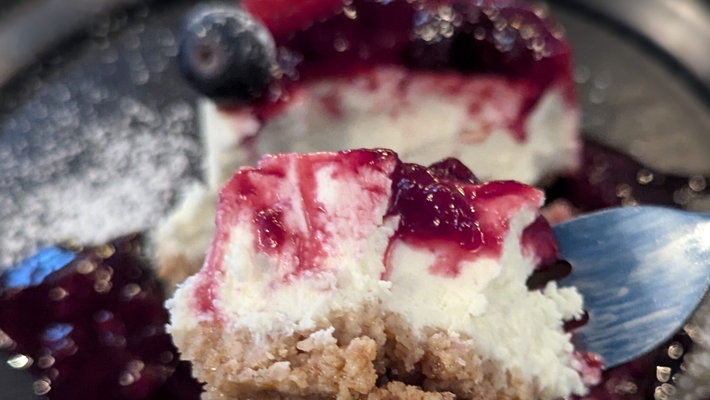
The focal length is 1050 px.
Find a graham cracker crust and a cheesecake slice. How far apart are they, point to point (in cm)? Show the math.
Graham cracker crust: at (365, 383), depth ~ 12.6 cm
Cheesecake slice: at (381, 303), depth ~ 13.1 cm
Gap in the image plane ~ 1.0 cm
Depth gap = 13.1 - 12.6 = 0.5 cm
Total distance = sqrt(gap in the image plane**2 + depth gap**2) = sqrt(1.0**2 + 0.5**2) = 1.1 cm
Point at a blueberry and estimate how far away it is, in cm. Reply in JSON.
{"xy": [226, 54], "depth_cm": 15.5}
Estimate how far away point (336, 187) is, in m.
0.131
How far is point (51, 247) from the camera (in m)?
0.164
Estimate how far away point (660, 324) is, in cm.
14.0
